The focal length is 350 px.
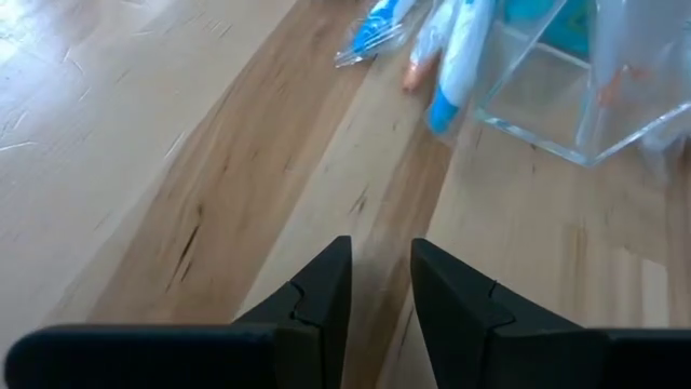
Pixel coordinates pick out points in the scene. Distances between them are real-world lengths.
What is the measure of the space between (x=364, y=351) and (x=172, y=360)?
74 millimetres

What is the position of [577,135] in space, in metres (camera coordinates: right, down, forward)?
(0.097, -0.026, 0.147)

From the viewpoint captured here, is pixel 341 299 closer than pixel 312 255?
Yes

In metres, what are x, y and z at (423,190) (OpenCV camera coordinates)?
(0.027, -0.002, 0.126)

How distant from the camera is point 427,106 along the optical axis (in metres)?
0.144

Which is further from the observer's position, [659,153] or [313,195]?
[659,153]

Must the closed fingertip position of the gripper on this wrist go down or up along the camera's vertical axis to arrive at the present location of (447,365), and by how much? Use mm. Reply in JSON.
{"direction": "down", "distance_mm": 18}

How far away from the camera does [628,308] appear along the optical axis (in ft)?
0.389

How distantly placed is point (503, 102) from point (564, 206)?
0.165 feet

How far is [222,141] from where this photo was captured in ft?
0.400

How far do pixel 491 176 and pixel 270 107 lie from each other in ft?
0.290

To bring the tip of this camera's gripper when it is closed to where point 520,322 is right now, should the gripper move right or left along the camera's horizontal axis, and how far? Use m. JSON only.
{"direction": "right", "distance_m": 0.019}

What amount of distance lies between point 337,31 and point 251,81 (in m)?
0.048

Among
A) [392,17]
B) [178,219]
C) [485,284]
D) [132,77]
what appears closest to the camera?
[485,284]

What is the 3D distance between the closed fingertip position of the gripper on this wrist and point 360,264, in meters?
0.007

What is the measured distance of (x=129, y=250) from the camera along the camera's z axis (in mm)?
101

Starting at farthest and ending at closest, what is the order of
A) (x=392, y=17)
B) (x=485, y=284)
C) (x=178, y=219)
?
(x=392, y=17)
(x=178, y=219)
(x=485, y=284)

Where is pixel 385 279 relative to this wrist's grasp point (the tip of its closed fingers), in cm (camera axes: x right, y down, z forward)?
(0.2, 0.7, 0.1)

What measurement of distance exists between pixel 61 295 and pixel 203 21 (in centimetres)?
11.4

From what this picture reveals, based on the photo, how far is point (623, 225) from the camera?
0.133 metres

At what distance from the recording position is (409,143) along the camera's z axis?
135mm

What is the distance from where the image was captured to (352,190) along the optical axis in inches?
4.80

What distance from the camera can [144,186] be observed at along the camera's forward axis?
110 mm

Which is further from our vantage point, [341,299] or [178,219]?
[178,219]

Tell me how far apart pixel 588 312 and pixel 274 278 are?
0.342 ft

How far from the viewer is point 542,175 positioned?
138mm

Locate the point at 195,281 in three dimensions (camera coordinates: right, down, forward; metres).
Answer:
(-0.044, 0.024, 0.101)
